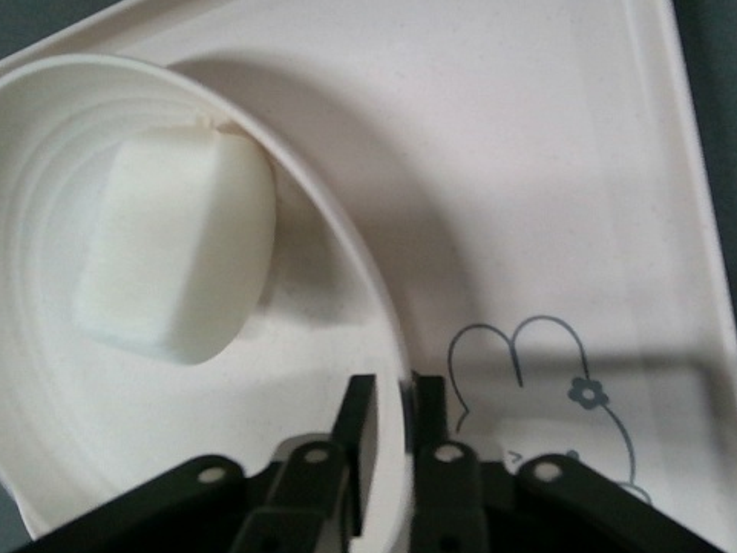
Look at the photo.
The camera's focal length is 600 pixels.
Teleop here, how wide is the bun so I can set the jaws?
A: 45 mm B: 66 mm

A

